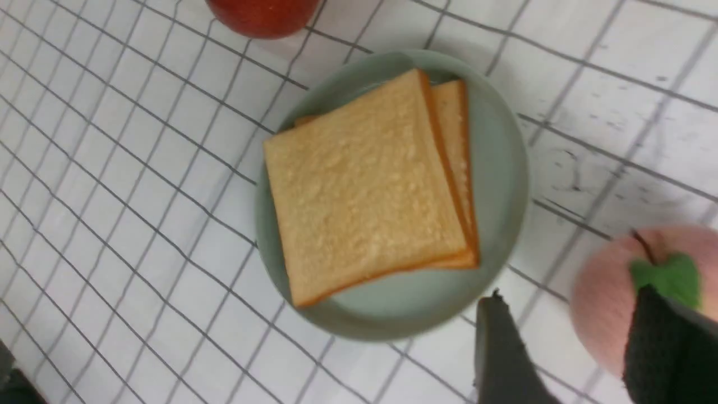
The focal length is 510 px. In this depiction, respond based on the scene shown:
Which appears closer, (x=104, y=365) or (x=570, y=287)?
(x=570, y=287)

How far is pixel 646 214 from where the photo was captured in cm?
25.1

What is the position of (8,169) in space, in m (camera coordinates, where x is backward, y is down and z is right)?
(-0.572, -0.047, -0.405)

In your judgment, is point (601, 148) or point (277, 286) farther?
point (277, 286)

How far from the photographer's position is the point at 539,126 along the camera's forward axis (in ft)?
0.941

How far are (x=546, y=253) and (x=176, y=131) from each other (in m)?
0.327

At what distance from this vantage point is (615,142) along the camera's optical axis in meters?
0.263

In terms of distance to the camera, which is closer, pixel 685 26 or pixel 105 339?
pixel 685 26

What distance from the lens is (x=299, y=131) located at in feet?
1.071

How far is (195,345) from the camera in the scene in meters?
0.395

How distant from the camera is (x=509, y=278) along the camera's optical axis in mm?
289

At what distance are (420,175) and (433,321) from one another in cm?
8.2

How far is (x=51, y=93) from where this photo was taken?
1.805 feet

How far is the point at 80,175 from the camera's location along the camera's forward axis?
501 millimetres

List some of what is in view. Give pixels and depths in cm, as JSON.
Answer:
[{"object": "pink peach", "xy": [606, 292], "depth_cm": 21.3}, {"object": "mint-green plate", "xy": [499, 169], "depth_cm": 29.2}]

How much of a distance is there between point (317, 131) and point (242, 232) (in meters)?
0.118

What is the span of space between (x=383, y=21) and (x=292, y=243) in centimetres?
16.0

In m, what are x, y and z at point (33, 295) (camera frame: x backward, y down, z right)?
(-0.509, 0.084, -0.335)
